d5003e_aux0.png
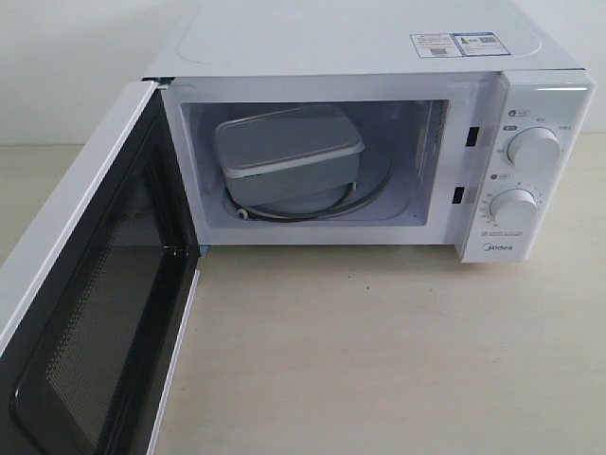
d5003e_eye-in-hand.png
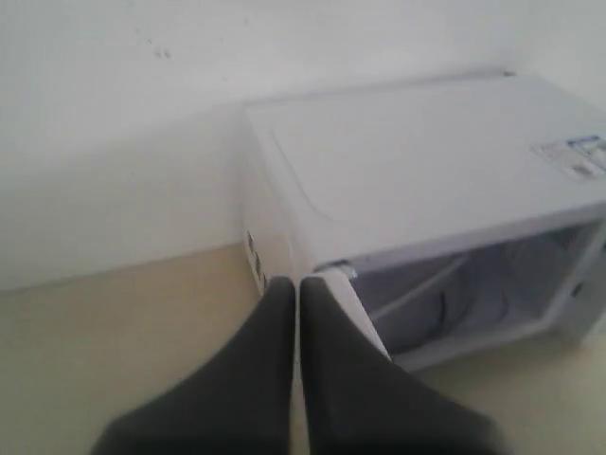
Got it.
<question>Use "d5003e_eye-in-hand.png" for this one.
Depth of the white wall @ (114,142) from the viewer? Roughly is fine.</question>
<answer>21 inches</answer>
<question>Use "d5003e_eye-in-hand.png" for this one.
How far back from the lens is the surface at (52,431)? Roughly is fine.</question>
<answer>20 inches</answer>
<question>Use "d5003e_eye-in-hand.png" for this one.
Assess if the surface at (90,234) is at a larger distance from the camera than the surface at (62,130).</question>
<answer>Yes</answer>
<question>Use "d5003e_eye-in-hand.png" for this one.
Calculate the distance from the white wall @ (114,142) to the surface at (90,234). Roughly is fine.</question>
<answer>6 inches</answer>
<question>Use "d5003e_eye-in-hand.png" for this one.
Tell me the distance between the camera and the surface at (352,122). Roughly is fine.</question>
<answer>20 inches</answer>
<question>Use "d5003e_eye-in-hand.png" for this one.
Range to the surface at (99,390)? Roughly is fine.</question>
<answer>22 inches</answer>
